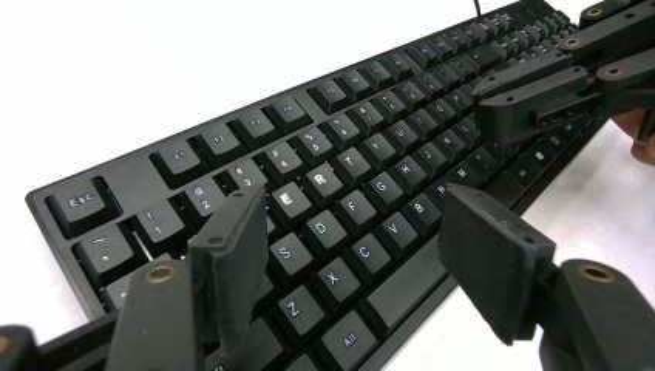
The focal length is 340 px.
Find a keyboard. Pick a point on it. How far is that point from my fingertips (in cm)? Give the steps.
Where the fingertips would meet: pixel (356, 208), depth ≈ 11.4 cm
Keyboard: pixel (356, 142), depth ≈ 17.3 cm
Ahead = object depth − fingertip depth = 17.3 − 11.4 = 5.9 cm
Right of the fingertips ≈ 0.5 cm
Down from the fingertips ≈ -2.9 cm
Distance = √(ahead² + right² + down²) = √(5.9² + 0.5² + (-2.9)²) = 6.6 cm
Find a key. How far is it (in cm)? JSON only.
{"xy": [82, 206], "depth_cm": 11.9}
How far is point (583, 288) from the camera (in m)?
0.06
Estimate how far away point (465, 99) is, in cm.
21.0
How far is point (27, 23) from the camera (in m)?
0.18
